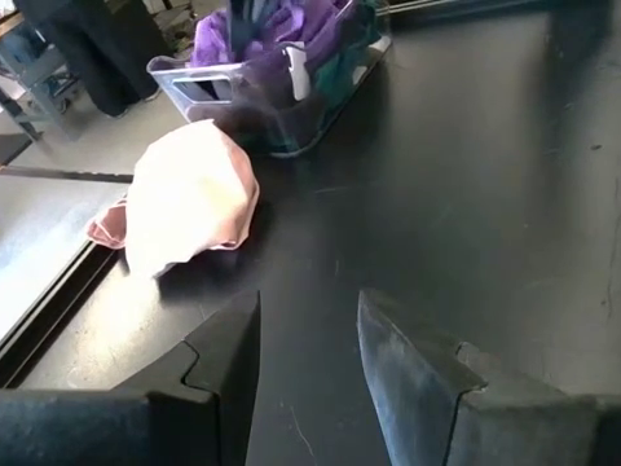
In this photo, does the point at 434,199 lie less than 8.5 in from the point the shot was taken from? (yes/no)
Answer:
No.
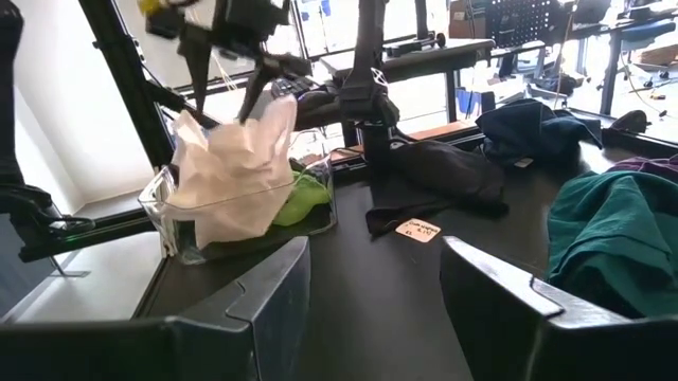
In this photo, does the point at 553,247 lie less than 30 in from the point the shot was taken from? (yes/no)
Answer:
Yes.
